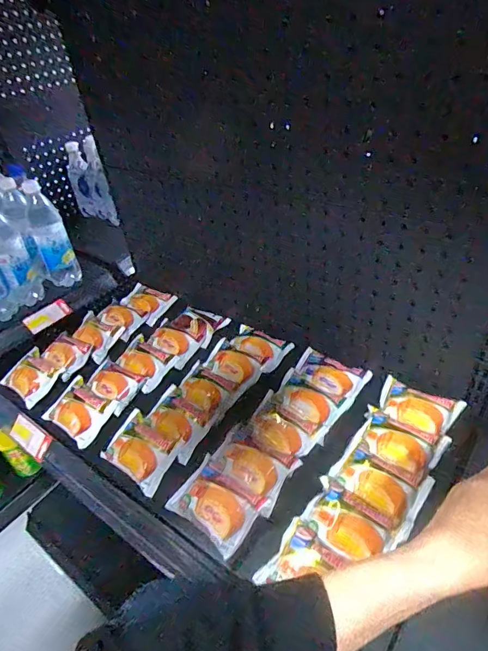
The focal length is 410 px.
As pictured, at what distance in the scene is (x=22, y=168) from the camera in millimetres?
894

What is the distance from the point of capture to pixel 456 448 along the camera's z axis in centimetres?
53.9

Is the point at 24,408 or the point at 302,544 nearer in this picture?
the point at 302,544

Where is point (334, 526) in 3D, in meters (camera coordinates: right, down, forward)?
(0.096, 0.213, 0.435)

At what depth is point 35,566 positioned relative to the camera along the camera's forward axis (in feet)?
2.947

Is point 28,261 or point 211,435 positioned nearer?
point 211,435

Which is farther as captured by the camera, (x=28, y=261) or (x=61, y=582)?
(x=61, y=582)

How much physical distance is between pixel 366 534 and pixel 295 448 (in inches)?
4.95

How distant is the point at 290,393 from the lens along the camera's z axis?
587 millimetres

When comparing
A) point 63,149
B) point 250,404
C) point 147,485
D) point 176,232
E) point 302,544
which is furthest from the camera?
point 63,149

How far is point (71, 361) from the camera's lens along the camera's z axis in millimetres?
676

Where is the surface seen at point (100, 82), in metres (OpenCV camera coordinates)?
(-0.190, -0.323, 0.545)

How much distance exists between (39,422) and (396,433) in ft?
1.681

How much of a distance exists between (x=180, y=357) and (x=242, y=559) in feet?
1.049

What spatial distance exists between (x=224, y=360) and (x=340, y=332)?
0.601 ft

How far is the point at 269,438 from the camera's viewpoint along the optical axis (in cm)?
52.9

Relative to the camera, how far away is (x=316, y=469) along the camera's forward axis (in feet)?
1.701

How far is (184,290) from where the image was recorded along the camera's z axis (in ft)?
2.611

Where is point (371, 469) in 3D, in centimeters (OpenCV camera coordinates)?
(14.6, 16.5, 47.3)

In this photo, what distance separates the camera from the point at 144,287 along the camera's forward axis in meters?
0.830

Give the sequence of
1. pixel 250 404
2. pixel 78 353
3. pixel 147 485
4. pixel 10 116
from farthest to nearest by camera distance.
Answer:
pixel 10 116, pixel 78 353, pixel 250 404, pixel 147 485

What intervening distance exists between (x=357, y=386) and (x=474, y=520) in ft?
0.956

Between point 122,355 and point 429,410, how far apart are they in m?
0.473
